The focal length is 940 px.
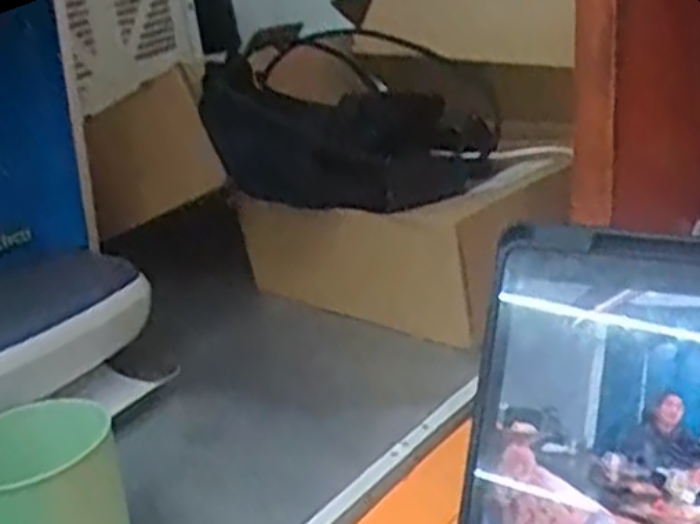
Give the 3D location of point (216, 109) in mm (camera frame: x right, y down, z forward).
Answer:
(-103, -118, 732)

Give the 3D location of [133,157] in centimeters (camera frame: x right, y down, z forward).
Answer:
(-18.1, -8.7, 79.8)

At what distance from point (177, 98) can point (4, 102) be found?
0.27 metres

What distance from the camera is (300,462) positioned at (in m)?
0.62

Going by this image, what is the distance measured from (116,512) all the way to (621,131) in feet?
1.30

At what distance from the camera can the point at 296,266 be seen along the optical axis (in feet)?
2.54

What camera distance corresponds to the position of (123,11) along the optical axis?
1.02 meters

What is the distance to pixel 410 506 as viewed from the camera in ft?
1.69

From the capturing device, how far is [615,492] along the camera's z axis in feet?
1.39

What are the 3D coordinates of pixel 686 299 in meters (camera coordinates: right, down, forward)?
(0.155, 0.017, 0.425)

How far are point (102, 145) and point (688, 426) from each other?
0.50 m

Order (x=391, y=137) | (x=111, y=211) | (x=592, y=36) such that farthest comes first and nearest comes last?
1. (x=111, y=211)
2. (x=391, y=137)
3. (x=592, y=36)

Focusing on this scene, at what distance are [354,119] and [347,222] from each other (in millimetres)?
79

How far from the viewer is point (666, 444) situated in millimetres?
420

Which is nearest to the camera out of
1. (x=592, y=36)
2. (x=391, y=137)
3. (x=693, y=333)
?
(x=693, y=333)

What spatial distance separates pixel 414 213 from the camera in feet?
2.41

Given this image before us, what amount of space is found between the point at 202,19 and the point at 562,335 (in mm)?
754

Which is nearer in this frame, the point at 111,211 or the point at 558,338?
the point at 558,338

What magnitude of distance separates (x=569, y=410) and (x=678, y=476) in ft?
0.19

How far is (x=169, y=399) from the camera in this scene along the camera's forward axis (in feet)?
2.16

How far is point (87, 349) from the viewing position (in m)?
0.64

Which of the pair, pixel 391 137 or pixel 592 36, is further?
pixel 391 137

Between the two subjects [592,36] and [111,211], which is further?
[111,211]
